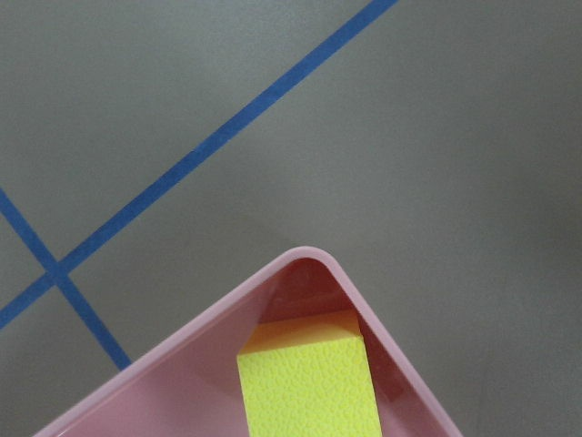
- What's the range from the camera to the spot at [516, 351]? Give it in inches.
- It's about 9.9 in away.
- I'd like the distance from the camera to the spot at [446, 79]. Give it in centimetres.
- The depth is 25.5 cm.
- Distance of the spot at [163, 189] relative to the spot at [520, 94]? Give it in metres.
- It comes to 0.227 m.
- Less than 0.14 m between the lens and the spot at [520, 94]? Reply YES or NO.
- NO
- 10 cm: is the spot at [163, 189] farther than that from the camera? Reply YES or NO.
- YES
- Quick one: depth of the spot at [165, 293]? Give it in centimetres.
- Maybe 26.8 cm.
